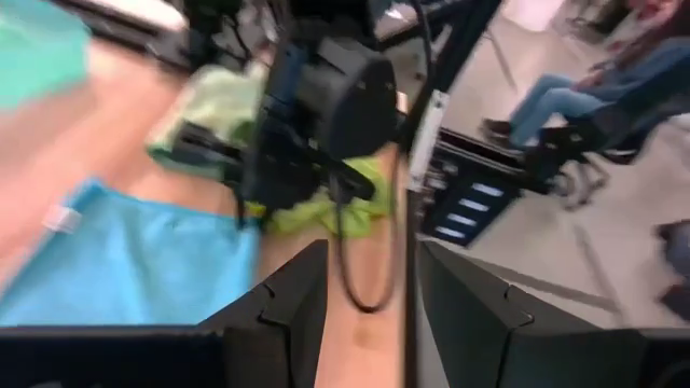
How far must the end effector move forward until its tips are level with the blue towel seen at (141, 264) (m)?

0.189 meters

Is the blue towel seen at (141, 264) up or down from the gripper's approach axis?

down

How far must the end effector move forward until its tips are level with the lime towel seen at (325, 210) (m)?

0.304 meters

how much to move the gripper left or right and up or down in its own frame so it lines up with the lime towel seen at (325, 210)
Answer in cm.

left: 3.9 centimeters; down: 10.7 centimeters

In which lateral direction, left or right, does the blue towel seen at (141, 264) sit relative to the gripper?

left

